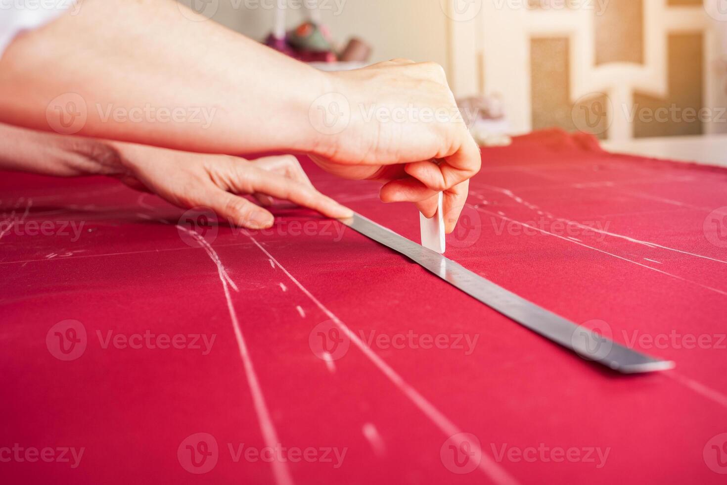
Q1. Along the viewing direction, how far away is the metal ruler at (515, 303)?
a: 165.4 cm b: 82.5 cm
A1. b

